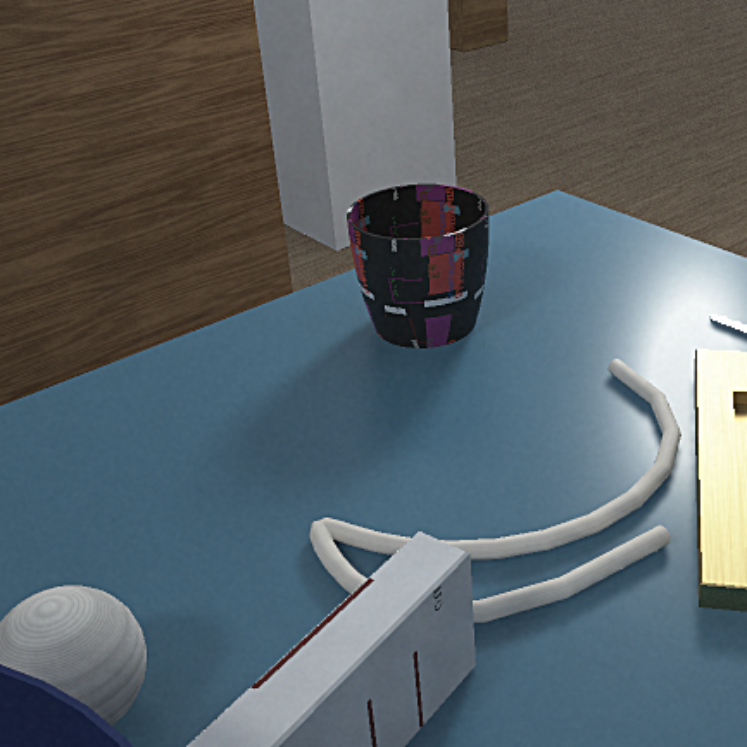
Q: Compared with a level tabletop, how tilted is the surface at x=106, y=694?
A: ~83 degrees
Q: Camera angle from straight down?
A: ~59 degrees
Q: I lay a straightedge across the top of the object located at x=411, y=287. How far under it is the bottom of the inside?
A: ~46 millimetres
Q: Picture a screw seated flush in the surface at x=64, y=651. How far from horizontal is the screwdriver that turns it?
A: ~52 degrees
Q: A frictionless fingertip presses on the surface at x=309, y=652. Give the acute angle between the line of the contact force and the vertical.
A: ~0 degrees
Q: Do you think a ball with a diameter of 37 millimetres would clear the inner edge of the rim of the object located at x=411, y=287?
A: Yes
